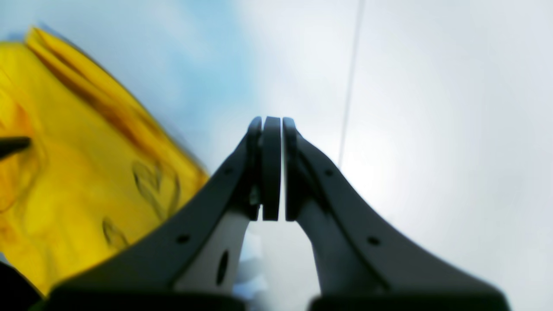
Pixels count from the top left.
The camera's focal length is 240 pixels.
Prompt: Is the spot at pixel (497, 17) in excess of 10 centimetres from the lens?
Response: yes

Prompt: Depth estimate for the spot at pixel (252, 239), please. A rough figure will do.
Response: Depth: 24 centimetres.

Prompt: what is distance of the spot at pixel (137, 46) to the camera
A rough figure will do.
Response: Around 21 centimetres.

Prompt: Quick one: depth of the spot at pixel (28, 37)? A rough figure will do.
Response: Maybe 21 centimetres.

